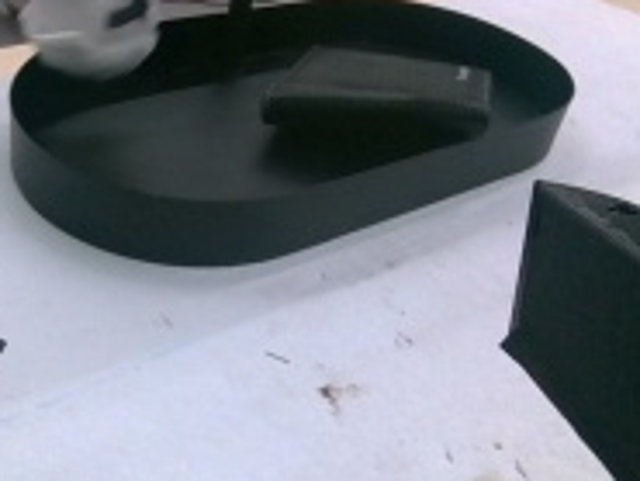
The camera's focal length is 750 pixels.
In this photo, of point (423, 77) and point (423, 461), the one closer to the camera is point (423, 461).
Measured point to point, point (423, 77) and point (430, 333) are 15.3 cm apart.
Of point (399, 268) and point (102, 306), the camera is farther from point (399, 268).
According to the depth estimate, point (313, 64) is 39.4 cm from the camera.
